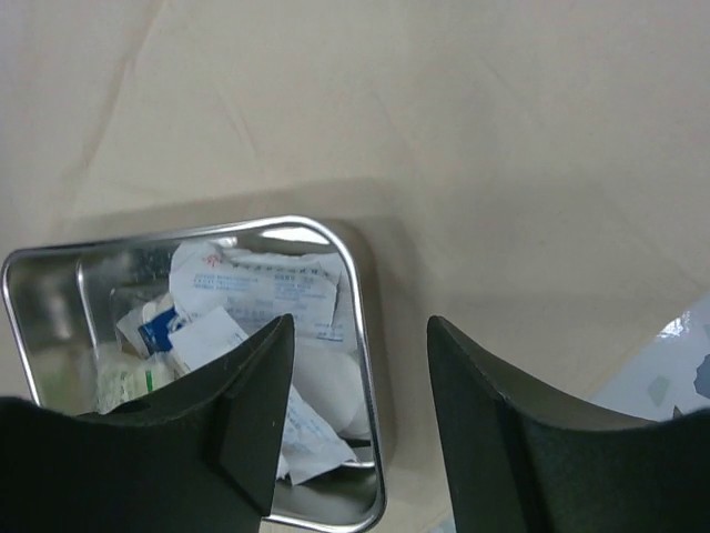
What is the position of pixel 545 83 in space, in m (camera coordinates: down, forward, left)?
(-0.081, 0.184, -0.077)

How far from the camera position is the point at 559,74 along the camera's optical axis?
7.15 inches

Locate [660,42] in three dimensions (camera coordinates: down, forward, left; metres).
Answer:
(-0.090, 0.168, -0.116)

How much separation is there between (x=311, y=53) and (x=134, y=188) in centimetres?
14.2

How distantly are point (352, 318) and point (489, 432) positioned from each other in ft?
0.483

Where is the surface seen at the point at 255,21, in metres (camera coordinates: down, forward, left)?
(-0.129, 0.222, 0.056)

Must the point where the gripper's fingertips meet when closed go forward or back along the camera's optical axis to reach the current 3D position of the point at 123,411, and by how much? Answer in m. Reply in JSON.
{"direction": "back", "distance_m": 0.079}

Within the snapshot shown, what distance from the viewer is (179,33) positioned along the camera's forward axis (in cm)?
23.9

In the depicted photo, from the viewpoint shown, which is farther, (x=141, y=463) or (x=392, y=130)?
(x=392, y=130)

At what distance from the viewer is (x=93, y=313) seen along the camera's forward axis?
30.7 cm

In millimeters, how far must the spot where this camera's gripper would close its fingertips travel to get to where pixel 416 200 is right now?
88

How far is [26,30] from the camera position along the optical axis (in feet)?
0.906

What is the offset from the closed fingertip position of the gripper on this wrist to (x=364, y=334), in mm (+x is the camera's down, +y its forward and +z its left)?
(10, 52, -2)

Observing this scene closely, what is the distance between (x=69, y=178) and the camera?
29.0 centimetres

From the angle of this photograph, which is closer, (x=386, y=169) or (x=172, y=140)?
(x=386, y=169)

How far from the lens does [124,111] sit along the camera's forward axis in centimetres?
26.2

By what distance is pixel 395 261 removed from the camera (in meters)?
0.224

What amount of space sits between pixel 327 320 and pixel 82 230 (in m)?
0.197

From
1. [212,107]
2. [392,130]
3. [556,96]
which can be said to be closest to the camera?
[556,96]

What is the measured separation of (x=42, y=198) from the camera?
0.995 feet

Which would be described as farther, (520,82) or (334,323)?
(334,323)

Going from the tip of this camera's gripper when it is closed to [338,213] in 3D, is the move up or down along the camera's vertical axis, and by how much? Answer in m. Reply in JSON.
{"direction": "up", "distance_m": 0.049}

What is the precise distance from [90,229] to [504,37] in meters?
0.278

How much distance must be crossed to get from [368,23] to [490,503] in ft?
0.665

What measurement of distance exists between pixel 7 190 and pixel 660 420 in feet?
1.413

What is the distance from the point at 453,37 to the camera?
0.629ft

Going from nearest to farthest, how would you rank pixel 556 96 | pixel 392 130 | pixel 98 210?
pixel 556 96 → pixel 392 130 → pixel 98 210
